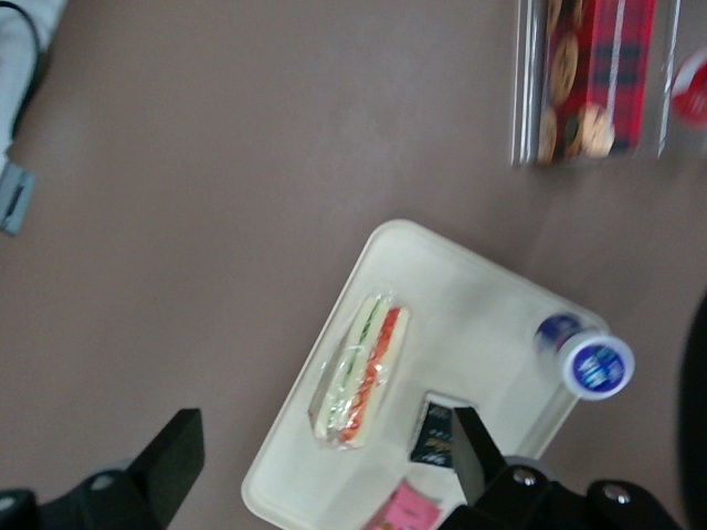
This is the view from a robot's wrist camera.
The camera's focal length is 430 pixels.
> What's the camera's distance to point (x=77, y=360)? Report lengths in meters.
0.487
> Where along the depth axis is point (x=176, y=322), counting from the camera? Report lengths in meters.
0.468
> does point (x=658, y=173) sit closer to the lens than point (x=105, y=438) does
(yes/no)
Yes
> What's the camera depth reading for point (x=158, y=165)? Report lengths in meters.
0.440
> Tell me the distance from the camera to point (x=386, y=332). Report lengths in meters.
0.431
> Range to point (x=61, y=83)? Report lengths in meters.
0.435
